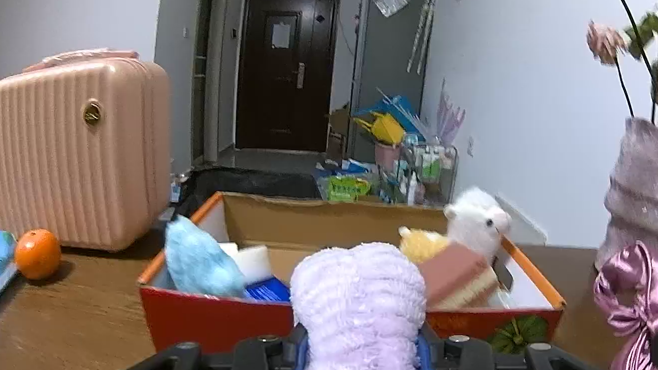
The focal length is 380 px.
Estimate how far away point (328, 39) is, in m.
4.137
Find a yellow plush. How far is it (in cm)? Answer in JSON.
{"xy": [420, 242], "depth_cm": 40.1}
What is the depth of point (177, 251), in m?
0.247
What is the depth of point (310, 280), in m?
0.136
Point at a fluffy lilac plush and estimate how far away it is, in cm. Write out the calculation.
Position in the image: (360, 327)
Opposite edges: (307, 336), (417, 332)
Span in pixels = sqrt((417 - 307)^2 + (336 - 332)^2) = 110 px
Real span: about 3.7 cm
Distance = focal length * real span / span in pixels = 380 * 3.7 / 110 = 12.8 cm
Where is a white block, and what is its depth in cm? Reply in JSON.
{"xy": [254, 259], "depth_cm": 32.5}
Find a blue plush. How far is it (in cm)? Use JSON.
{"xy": [199, 262], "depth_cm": 23.4}
